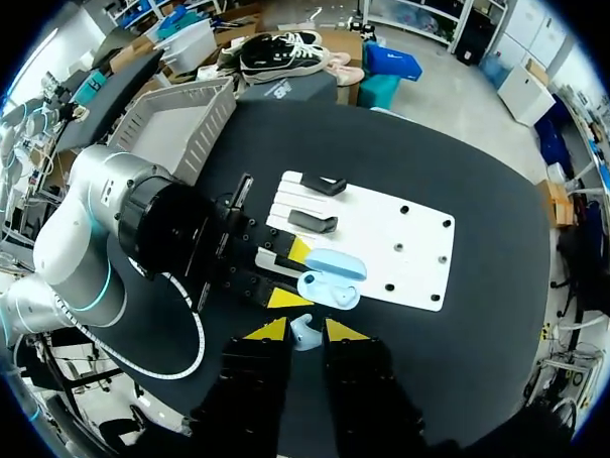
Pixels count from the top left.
> Verify: the surface at <171, 393> has smaller depth from the camera than the surface at <314, 256>.
no
> distance camera the surface at <431, 252>
around 0.287 m
> I need the actual distance from the surface at <250, 127> to the surface at <431, 252>, not the on-screen one.
around 0.400 m
> The surface at <213, 353> and the surface at <195, 92>: distance?
around 0.552 m
> Depth of the surface at <250, 127> from the viewer?
around 0.385 m
> How much is the distance from the surface at <403, 195> to the surface at <314, 256>?
around 0.240 m
> Estimate how far from the lens the surface at <195, 92> is.
around 0.379 m
